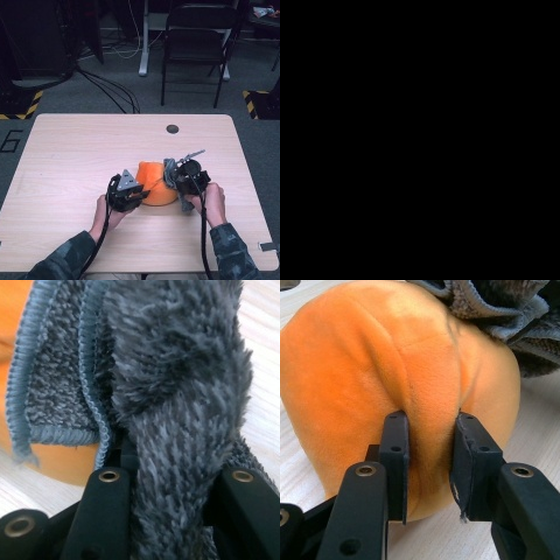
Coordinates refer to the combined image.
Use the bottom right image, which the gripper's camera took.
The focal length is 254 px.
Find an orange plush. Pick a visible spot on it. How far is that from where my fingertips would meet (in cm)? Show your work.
Where the fingertips would meet: pixel (428, 436), depth ~ 11.4 cm
Orange plush: pixel (393, 379), depth ~ 9.3 cm
Forward = object depth - fingertip depth = 9.3 - 11.4 = -2.1 cm
Right of the fingertips ~ -1.5 cm
Down from the fingertips ~ -2.2 cm
Total distance = sqrt(forward**2 + right**2 + down**2) = sqrt((-2.1)**2 + (-1.5)**2 + (-2.2)**2) = 3.4 cm
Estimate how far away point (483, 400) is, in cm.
10.8
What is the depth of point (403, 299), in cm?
9.5
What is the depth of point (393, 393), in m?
0.10
